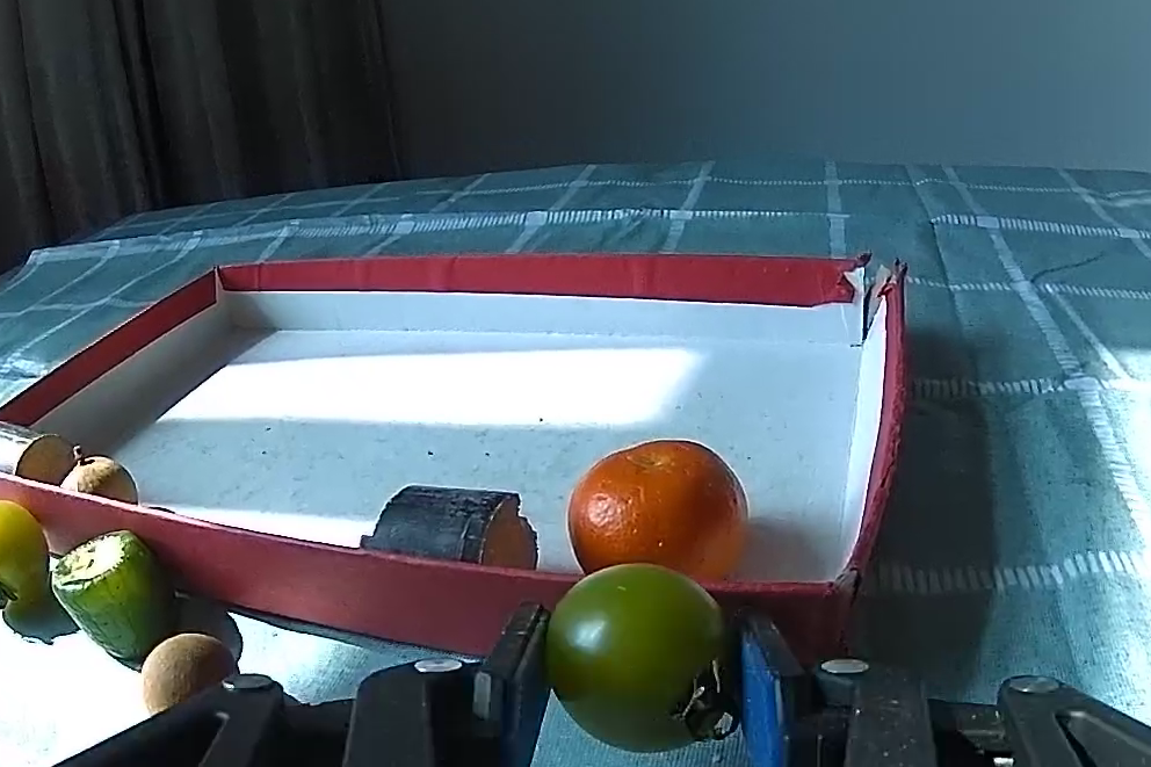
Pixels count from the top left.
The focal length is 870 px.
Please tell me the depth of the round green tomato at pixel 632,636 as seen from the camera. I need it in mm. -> Relative to the camera, the round green tomato at pixel 632,636 sits at a depth of 119 mm.
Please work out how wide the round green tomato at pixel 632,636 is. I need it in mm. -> The real width of the round green tomato at pixel 632,636 is roughly 23 mm.
